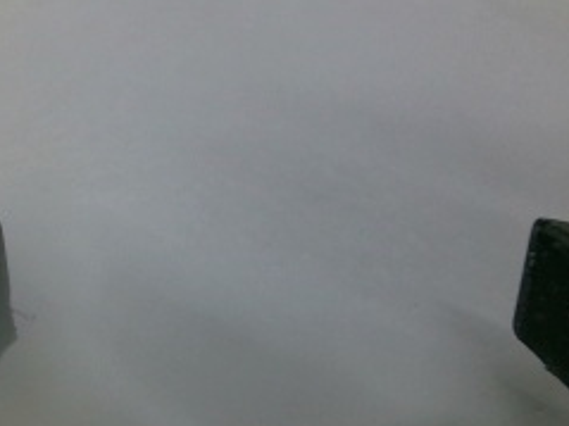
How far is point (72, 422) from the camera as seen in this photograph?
0.108 m

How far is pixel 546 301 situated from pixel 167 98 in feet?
0.372

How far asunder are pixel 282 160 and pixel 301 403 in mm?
63

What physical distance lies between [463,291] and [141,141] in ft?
0.306

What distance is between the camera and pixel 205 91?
6.17 inches

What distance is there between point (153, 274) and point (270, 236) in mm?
30

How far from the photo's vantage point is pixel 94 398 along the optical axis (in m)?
0.110

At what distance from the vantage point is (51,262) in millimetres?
127

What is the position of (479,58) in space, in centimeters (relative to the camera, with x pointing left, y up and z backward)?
(-5.6, 4.5, -15.8)

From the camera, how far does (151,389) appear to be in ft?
0.365

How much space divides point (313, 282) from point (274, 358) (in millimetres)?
20

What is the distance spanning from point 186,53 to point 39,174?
2.42 inches

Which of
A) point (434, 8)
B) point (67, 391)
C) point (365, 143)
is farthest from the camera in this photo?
point (434, 8)

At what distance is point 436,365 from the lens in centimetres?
11.3

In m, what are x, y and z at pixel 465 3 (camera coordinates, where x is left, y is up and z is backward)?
(-0.056, 0.066, -0.171)

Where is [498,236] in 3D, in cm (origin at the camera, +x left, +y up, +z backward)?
(-4.9, -0.5, -12.8)

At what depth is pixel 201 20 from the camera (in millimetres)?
174

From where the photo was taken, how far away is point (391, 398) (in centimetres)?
11.0

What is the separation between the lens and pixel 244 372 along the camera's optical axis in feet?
0.370

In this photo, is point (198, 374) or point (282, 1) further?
point (282, 1)

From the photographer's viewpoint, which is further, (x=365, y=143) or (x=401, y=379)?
(x=365, y=143)

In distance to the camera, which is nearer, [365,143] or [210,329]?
[210,329]

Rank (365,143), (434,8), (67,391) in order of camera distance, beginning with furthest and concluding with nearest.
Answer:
(434,8), (365,143), (67,391)
